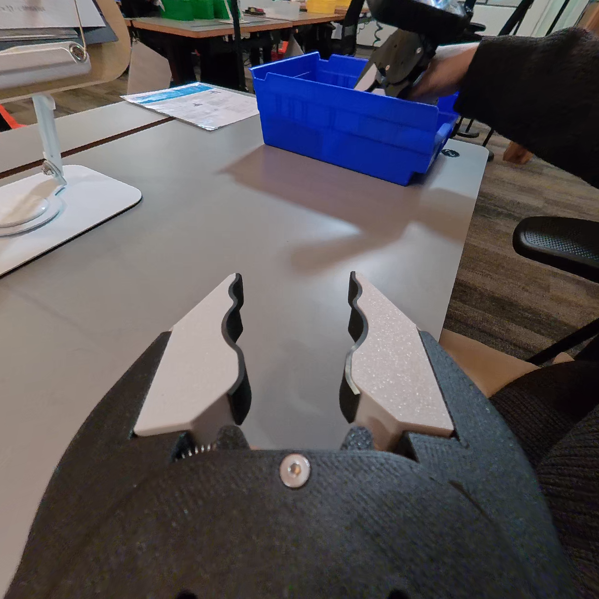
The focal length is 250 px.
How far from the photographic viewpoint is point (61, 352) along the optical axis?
0.638 ft

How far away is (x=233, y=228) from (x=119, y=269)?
0.12 metres

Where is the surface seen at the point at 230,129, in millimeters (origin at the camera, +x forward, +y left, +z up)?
(497, 137, 337)

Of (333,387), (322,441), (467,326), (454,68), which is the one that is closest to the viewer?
(322,441)

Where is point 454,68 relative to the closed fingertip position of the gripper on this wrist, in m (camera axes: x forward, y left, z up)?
(0.172, -0.200, 0.284)

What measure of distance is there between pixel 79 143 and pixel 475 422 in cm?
62.4

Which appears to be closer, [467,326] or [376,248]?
[376,248]

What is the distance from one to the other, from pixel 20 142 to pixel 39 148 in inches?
1.88

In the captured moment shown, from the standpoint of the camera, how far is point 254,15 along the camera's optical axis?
2.44 meters

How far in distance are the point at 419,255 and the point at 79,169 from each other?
18.94 inches

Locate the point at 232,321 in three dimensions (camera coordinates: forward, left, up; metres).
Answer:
(0.100, 0.027, -0.009)

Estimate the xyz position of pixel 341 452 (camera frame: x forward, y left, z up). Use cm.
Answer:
(5.3, -0.9, -3.3)

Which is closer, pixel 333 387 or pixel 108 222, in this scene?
pixel 333 387

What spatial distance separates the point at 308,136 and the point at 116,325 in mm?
379

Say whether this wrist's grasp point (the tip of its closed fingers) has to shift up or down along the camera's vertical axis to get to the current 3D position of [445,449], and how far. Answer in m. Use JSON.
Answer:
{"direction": "down", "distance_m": 0.049}

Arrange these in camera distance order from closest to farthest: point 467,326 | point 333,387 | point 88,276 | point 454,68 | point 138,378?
point 138,378 < point 333,387 < point 88,276 < point 454,68 < point 467,326

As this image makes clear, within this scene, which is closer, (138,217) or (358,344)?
(358,344)

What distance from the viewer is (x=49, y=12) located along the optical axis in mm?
202

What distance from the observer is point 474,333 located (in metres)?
1.08

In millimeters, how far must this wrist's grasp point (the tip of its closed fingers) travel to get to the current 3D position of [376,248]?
168

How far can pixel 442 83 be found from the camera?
13.25 inches

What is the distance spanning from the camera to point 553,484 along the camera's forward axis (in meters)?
0.17

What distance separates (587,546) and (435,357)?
0.17 m

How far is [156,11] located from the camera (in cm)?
211.7

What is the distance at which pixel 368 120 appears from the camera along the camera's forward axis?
0.34 metres

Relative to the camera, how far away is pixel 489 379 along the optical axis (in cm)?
28.1

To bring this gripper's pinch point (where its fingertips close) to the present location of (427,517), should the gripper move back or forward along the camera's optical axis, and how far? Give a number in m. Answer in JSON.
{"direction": "back", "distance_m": 0.109}
